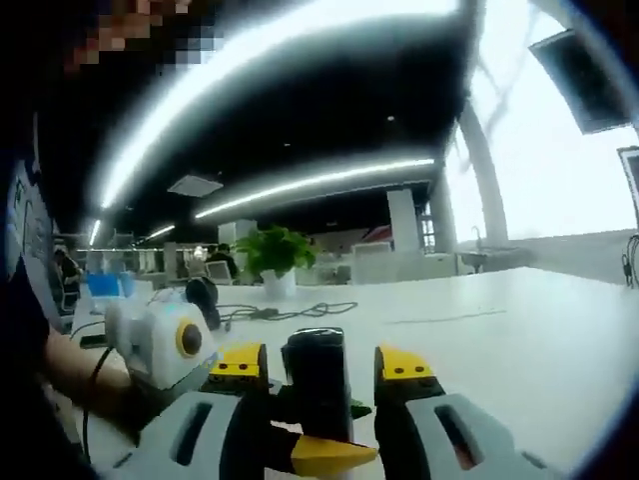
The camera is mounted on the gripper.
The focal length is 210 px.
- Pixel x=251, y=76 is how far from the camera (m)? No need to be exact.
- roughly 1.5 meters
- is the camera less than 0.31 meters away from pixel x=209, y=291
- no
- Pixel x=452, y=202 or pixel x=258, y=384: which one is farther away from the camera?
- pixel x=452, y=202
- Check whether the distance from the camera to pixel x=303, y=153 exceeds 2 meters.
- yes
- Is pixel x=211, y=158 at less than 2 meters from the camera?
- no
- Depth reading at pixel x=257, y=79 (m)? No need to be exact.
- roughly 1.6 meters
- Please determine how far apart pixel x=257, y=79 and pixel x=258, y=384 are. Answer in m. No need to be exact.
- roughly 2.5 meters
